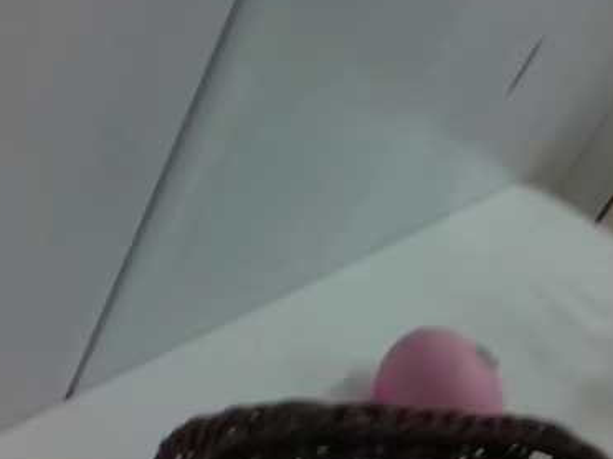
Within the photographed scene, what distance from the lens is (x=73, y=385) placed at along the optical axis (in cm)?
43.9

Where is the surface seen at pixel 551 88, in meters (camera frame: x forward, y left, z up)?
(0.783, -0.184, 0.107)

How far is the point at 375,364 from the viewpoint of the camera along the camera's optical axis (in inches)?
22.69

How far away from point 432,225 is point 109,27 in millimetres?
488

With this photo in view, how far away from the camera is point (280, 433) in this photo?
0.34 m

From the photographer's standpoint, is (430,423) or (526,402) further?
(526,402)

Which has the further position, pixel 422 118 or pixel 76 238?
pixel 422 118

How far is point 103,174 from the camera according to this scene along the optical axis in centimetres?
35.5

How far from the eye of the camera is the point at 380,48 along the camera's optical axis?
484 mm

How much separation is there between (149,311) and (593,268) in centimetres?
48.5

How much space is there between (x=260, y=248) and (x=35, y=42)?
9.64 inches

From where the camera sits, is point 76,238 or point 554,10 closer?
point 76,238

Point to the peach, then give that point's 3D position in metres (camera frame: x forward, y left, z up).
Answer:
(437, 370), at (0.501, -0.064, -0.069)

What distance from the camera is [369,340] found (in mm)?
594

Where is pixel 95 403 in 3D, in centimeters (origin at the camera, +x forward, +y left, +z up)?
(44.9, 9.5, -7.9)

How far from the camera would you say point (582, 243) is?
87.2 cm

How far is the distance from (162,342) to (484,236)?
0.38 m

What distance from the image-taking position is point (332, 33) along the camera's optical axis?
43.4 cm
